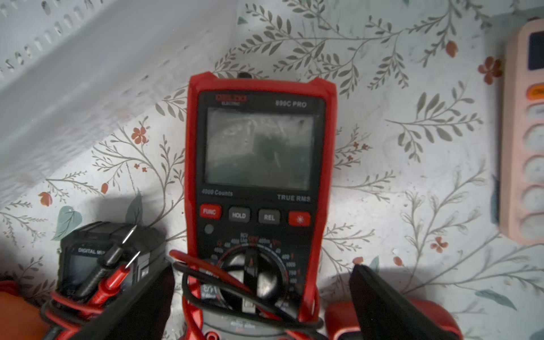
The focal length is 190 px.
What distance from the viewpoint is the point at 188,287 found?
0.10 m

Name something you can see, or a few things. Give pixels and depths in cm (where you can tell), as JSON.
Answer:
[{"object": "red multimeter", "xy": [259, 176], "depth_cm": 10.0}, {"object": "white perforated basket", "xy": [59, 73]}]

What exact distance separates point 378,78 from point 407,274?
14.5cm

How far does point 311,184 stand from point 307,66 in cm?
9.0

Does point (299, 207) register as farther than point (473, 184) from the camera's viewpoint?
No

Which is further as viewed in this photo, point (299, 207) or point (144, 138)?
point (144, 138)

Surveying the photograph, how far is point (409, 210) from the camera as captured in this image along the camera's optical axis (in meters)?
0.15

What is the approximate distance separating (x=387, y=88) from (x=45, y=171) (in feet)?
0.85

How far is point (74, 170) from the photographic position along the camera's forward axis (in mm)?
156

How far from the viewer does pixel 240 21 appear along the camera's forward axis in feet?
0.46

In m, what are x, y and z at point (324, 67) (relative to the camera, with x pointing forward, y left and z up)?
(0.142, -0.045, 0.070)

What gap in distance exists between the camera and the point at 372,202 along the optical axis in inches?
5.87

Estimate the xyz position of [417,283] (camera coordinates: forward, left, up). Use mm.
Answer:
(152, -123, -87)

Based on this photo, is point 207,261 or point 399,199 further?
point 399,199

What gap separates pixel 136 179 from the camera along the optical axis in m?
0.16

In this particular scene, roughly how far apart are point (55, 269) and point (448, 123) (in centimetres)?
34.0

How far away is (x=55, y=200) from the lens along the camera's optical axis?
0.16 m

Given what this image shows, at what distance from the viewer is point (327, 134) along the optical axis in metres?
0.10
